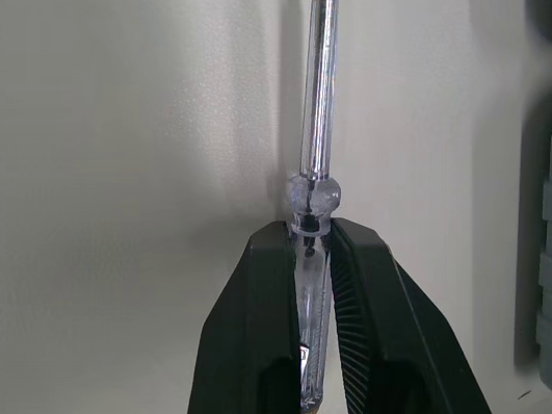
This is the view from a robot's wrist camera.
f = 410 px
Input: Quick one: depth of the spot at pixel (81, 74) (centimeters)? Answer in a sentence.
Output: The camera depth at the spot at pixel (81, 74) is 7.4 cm.
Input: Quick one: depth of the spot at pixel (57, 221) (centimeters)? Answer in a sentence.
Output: The camera depth at the spot at pixel (57, 221) is 8.0 cm.
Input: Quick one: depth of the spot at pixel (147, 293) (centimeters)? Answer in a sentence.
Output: The camera depth at the spot at pixel (147, 293) is 9.1 cm.
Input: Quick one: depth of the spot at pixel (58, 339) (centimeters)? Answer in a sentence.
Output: The camera depth at the spot at pixel (58, 339) is 8.8 cm.
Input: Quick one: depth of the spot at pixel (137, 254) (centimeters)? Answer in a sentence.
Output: The camera depth at the spot at pixel (137, 254) is 8.8 cm.
